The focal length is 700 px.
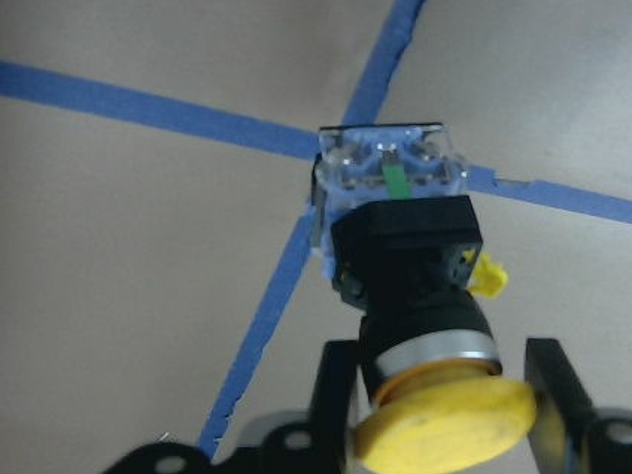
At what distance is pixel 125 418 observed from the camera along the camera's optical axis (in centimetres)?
28.7

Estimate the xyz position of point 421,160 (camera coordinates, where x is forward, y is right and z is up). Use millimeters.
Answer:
(172, 26, 19)

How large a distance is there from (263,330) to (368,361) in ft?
0.41

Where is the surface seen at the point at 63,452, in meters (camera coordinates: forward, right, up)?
(0.295, -0.100, -0.086)

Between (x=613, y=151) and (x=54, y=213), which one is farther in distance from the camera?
(x=613, y=151)

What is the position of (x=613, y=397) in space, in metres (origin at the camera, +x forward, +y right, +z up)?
(0.355, 0.155, -0.084)

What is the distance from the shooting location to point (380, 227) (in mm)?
155

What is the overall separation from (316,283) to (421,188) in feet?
0.31

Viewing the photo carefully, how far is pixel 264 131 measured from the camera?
0.679ft

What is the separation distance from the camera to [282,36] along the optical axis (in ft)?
0.61

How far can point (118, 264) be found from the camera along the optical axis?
23.3 centimetres

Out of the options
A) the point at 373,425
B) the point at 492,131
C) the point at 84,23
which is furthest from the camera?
the point at 492,131

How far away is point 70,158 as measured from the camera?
203 millimetres

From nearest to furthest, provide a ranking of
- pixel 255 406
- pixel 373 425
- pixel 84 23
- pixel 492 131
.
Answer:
pixel 373 425
pixel 84 23
pixel 492 131
pixel 255 406

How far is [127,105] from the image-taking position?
194 millimetres

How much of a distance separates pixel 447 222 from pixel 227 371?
14.9 cm

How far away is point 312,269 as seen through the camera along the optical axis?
0.817 ft

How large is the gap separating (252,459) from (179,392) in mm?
181

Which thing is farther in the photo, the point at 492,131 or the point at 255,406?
the point at 255,406

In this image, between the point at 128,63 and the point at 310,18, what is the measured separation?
0.05 metres

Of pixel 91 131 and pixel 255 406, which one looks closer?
pixel 91 131

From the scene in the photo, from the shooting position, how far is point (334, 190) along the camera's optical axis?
16.4 centimetres

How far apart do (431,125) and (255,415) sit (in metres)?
0.17
